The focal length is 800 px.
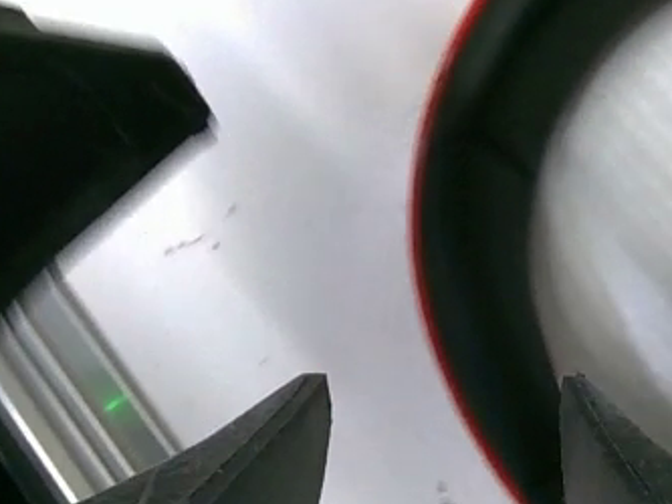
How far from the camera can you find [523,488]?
173mm

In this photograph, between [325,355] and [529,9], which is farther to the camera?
[325,355]

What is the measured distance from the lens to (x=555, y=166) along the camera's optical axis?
0.20 meters

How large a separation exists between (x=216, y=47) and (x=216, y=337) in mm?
98

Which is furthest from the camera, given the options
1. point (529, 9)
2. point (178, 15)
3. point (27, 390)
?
point (27, 390)

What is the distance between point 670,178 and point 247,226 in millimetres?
141

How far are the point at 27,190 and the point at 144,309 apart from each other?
0.22 m

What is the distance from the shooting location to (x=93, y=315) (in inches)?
13.04

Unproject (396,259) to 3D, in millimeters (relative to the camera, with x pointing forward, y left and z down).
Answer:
(235, -18, 2)

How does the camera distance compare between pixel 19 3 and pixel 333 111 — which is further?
pixel 19 3

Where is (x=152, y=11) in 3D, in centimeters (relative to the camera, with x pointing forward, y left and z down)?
(28.5, 6.1, -8.1)

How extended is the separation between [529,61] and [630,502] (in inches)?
4.53

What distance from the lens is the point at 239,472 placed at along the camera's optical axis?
0.10 m

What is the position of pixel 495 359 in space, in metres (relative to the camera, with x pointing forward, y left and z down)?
(0.182, -0.037, 0.025)

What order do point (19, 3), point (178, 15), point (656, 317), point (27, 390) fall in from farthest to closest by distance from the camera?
point (27, 390)
point (19, 3)
point (178, 15)
point (656, 317)

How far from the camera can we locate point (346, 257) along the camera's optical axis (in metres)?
0.25

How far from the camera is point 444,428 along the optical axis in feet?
0.76

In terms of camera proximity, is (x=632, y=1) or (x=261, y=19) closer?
(x=632, y=1)

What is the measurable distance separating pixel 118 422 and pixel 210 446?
0.24 metres

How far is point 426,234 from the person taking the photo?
0.606 feet

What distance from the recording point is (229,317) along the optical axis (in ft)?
0.93

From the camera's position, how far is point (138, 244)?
30.7 centimetres

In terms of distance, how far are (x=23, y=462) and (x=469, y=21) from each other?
0.961 ft
